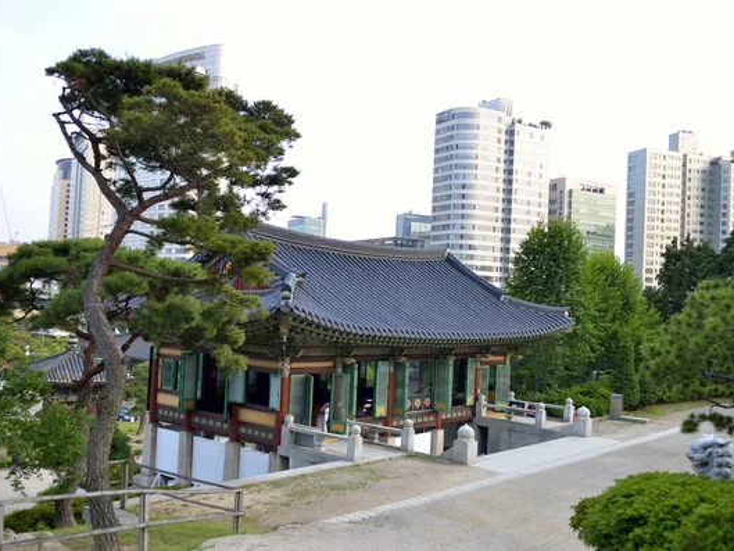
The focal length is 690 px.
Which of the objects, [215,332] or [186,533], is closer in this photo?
[186,533]

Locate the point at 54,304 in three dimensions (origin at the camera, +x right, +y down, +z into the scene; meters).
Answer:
(-5.62, 0.53, 12.41)

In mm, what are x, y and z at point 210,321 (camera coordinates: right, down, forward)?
(-2947, 862, 12924)

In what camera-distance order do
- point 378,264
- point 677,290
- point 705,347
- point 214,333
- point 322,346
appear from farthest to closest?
point 677,290, point 378,264, point 322,346, point 214,333, point 705,347

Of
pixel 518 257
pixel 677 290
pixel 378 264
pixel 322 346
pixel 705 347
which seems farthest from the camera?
pixel 677 290

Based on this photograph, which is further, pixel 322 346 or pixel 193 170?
pixel 322 346

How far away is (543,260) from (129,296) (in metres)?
21.7

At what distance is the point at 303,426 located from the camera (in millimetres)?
17566

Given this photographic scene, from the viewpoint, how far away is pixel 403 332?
19302 millimetres

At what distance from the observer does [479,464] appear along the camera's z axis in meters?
17.2

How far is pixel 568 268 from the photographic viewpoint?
31320 mm

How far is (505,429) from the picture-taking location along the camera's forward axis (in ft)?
77.4

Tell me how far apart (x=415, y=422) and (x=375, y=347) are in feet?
10.5

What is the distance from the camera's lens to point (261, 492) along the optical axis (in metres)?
13.9

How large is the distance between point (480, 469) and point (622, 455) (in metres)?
5.03

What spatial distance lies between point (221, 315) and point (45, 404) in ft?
11.5

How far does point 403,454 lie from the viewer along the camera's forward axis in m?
17.8

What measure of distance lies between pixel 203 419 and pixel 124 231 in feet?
33.3

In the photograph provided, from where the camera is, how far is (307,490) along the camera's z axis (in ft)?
45.8

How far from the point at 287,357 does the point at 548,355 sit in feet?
54.3

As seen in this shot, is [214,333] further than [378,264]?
No

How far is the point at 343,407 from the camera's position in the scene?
753 inches

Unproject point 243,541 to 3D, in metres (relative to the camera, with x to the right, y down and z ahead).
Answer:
(-1.77, 3.82, 9.85)
